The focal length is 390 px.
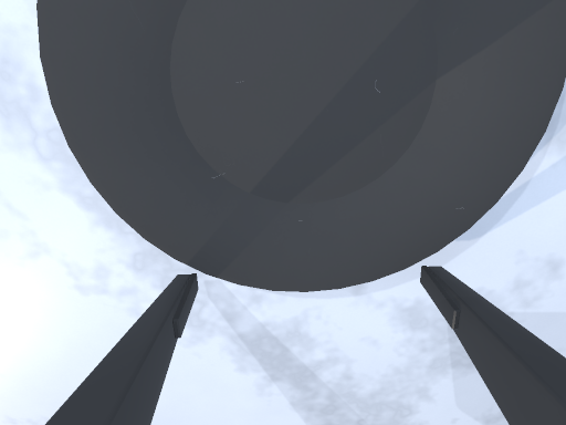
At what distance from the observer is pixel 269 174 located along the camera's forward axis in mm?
138

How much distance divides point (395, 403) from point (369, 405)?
14mm

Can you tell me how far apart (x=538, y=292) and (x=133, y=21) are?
18.7 cm

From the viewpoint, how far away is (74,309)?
6.89 inches

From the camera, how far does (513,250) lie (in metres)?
0.160

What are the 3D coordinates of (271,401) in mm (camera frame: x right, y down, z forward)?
(-6, 100, 209)

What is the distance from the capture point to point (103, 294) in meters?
0.171

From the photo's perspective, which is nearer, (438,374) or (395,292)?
(395,292)

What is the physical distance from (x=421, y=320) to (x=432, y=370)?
0.036 meters

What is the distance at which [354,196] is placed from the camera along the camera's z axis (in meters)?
0.142

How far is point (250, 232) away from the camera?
143 mm

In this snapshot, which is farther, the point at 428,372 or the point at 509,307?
the point at 428,372

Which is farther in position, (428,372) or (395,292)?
(428,372)

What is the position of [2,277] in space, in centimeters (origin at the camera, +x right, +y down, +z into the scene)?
(-11.8, 2.7, 16.6)

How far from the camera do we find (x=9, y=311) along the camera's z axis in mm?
176

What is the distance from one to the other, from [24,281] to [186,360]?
8.0cm

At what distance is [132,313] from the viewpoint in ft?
0.579

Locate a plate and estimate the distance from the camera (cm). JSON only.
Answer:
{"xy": [302, 124], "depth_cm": 12.9}
